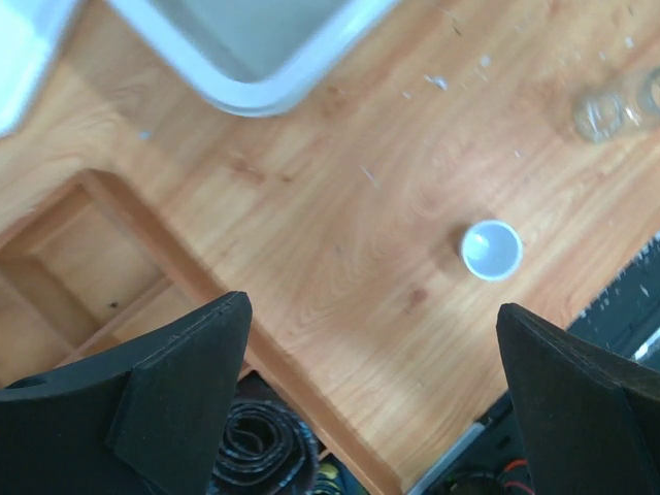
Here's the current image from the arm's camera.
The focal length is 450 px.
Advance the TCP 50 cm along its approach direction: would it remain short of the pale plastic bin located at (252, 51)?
no
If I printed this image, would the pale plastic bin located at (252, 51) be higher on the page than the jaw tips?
Yes.
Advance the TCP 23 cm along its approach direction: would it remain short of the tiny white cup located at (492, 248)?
no
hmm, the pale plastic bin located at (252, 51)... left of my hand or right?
Going by the photo, left.
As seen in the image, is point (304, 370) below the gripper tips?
Yes.
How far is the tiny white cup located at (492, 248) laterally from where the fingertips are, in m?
Approximately 0.089 m right.
